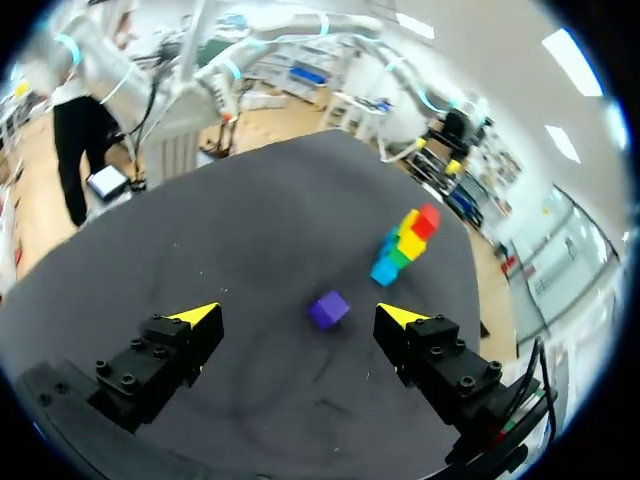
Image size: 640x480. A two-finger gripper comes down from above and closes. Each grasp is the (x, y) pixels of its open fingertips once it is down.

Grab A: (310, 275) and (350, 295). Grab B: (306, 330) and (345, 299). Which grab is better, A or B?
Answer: B

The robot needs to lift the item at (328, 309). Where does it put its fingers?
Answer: [[302, 302], [347, 319]]

